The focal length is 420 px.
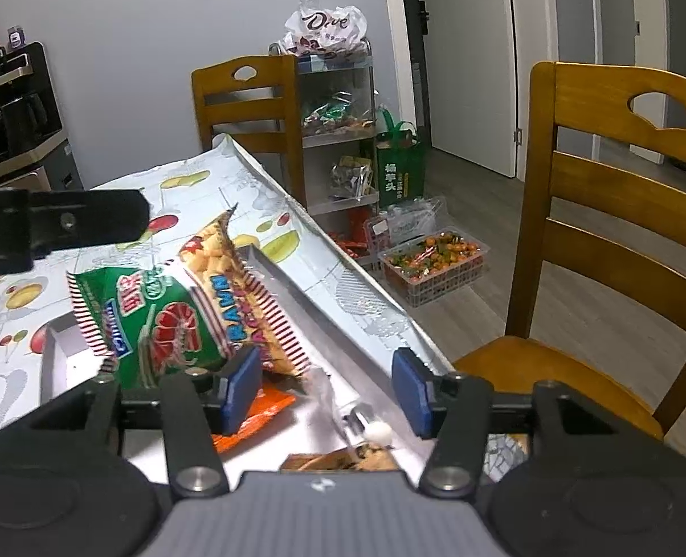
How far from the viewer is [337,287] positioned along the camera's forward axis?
1.083ft

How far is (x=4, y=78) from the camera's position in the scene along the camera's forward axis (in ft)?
3.119

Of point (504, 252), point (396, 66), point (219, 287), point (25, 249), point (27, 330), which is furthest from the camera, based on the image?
point (504, 252)

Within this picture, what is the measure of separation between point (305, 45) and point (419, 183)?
0.739 m

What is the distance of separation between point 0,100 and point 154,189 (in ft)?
3.469

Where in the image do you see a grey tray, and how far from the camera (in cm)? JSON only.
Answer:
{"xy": [308, 306], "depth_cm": 28.3}

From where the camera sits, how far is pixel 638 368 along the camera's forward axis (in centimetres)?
108.7

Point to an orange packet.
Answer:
[257,414]

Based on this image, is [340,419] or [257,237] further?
[257,237]

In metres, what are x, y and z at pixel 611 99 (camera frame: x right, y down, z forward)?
(0.392, -0.248, 0.481)

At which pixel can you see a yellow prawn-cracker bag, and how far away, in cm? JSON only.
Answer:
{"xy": [240, 289], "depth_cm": 23.2}

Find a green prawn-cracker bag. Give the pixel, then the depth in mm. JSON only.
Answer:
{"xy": [154, 323], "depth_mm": 203}

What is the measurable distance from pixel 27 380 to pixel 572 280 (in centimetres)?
170.5

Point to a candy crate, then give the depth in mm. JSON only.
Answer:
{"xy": [433, 266], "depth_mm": 1527}

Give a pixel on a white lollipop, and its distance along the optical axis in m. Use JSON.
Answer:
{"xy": [374, 429], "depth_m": 0.216}

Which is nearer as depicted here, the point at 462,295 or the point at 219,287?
the point at 219,287

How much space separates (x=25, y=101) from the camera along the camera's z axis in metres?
1.014

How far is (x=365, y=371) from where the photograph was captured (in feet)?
0.773

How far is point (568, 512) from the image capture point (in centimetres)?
4.6

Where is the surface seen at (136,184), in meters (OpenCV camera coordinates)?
(-0.368, -0.164, 0.681)

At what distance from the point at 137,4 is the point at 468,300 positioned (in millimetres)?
1606

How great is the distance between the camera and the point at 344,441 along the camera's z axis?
0.726ft

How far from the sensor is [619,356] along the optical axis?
114.8 cm
